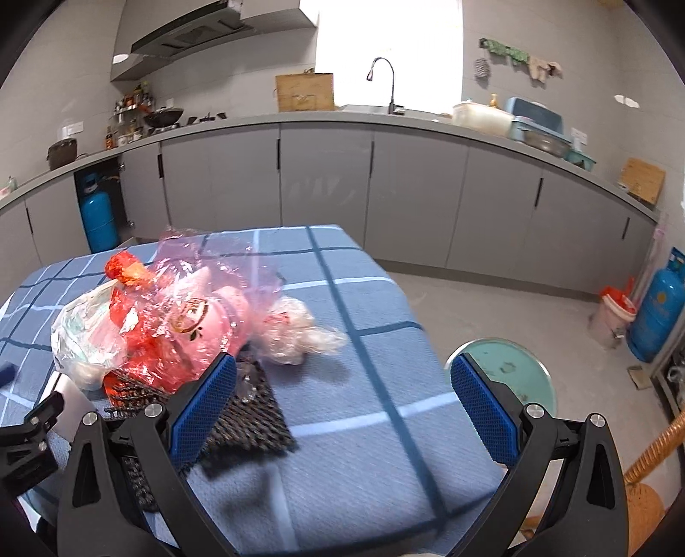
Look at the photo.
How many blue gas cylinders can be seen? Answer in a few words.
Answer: Two gas cylinders
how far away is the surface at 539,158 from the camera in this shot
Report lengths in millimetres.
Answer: 869 mm
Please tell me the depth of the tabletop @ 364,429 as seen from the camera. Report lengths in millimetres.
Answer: 188 mm
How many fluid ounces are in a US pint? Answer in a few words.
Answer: 16 fluid ounces
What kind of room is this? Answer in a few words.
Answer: A kitchen
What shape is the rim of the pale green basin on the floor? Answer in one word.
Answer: Round
